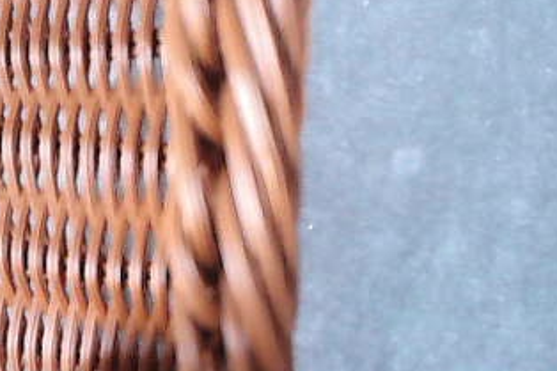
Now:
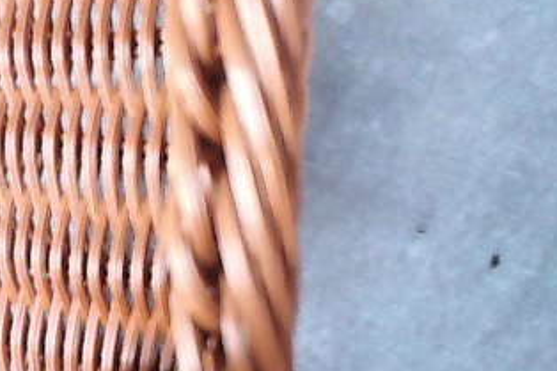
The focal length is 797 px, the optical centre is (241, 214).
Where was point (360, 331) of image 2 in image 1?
out of view
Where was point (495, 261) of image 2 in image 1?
hidden
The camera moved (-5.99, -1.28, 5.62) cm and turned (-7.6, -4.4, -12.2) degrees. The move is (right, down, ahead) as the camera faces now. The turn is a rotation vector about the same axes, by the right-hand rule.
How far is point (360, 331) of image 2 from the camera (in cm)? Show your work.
Same point in image 1: out of view, so can't triangulate
Depth ≈ 25.1 cm
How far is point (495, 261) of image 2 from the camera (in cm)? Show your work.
Same point in image 1: hidden, so can't triangulate
Depth ≈ 23.8 cm
